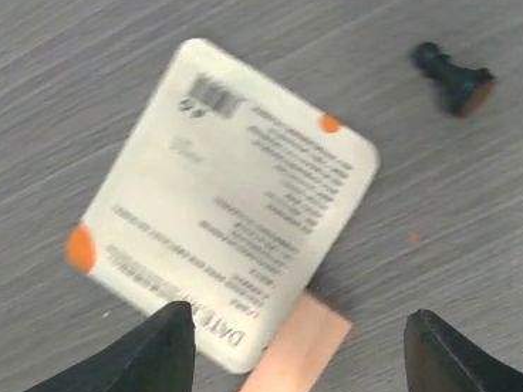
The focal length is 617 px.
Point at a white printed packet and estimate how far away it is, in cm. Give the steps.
Location: (226, 206)
Opposite edges: (124, 146), (317, 267)
Size in the image = √((317 - 124)² + (267 - 146)²) = 228 px
Actual size ≈ 9.9 cm
Distance = focal length × actual size / size in the image = 617 × 9.9 / 228 = 26.8 cm
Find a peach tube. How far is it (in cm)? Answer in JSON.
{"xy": [283, 382], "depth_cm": 25.1}
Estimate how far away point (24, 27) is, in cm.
27.2
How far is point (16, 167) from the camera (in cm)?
27.6
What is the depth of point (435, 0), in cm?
24.9
